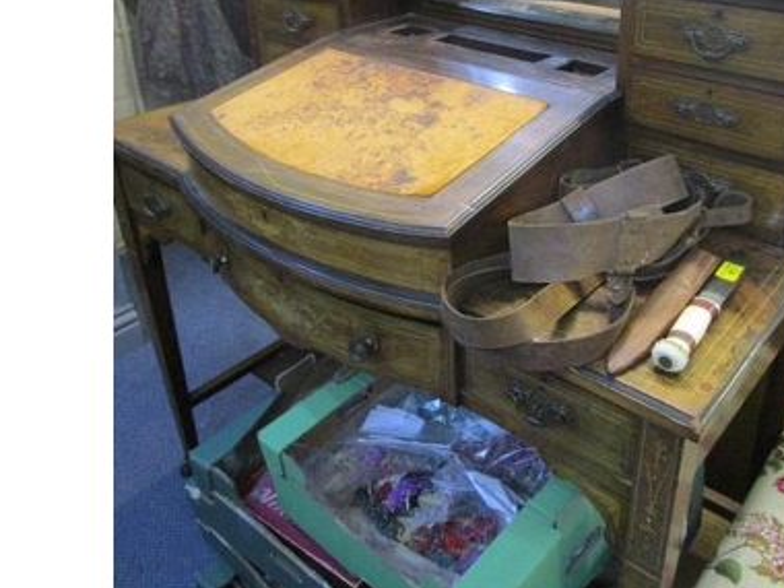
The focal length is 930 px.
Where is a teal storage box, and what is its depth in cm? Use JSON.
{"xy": [415, 582], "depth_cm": 125.6}
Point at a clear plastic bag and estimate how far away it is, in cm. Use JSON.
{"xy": [423, 481], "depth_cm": 145.2}
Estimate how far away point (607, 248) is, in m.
1.043
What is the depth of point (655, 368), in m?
0.988
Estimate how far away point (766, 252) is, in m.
1.178
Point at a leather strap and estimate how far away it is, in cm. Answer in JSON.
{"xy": [578, 265], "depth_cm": 104.2}
